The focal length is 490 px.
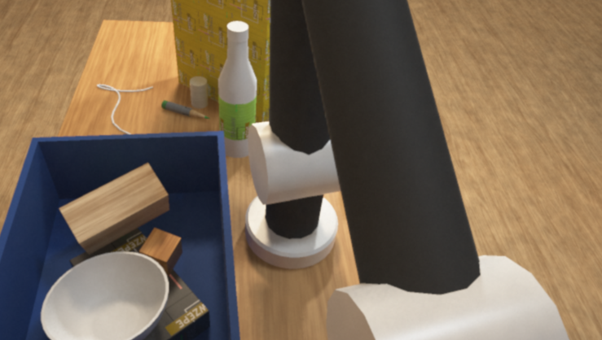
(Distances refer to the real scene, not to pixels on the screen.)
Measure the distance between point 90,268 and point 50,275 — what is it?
0.111m

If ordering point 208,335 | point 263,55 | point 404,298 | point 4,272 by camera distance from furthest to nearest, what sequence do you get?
point 263,55 → point 208,335 → point 4,272 → point 404,298

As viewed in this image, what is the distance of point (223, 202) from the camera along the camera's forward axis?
616 mm

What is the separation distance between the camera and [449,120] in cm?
208.4

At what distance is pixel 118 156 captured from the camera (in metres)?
0.703

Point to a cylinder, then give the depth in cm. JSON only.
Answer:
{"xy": [199, 92], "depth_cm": 91.2}

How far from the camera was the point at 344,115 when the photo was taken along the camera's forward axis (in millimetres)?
338

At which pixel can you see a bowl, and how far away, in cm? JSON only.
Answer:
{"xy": [106, 304], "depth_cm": 58.0}

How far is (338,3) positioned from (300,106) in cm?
20.2

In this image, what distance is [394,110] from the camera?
1.062ft

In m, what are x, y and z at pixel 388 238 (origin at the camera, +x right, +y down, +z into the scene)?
(0.054, 0.042, 0.305)

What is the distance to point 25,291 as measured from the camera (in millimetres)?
591

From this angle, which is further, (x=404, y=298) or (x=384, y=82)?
(x=384, y=82)

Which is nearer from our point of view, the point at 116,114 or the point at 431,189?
the point at 431,189

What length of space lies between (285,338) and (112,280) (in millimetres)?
225

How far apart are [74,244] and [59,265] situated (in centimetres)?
3.8

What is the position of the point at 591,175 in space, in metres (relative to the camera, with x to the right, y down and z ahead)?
(1.106, 0.020, 1.917)

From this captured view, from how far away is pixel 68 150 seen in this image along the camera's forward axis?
26.79 inches

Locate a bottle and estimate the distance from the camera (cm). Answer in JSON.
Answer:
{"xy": [237, 92], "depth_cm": 75.4}

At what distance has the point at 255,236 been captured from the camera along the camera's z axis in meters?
0.689

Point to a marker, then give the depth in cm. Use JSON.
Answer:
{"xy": [181, 110], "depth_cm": 90.8}
